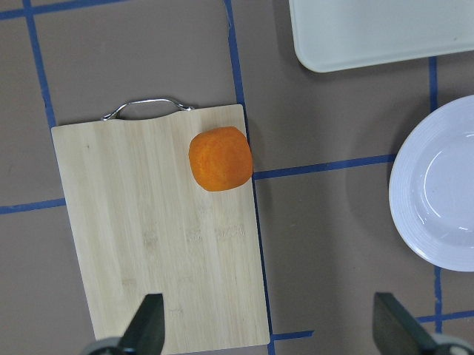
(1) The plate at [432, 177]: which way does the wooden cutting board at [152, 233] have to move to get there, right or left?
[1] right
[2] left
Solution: [1]
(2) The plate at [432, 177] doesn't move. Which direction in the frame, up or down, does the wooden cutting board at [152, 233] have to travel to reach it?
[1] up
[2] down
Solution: [1]
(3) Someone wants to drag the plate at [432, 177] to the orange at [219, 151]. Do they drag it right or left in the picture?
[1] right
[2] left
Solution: [2]
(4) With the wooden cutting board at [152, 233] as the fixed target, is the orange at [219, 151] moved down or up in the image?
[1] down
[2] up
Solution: [1]
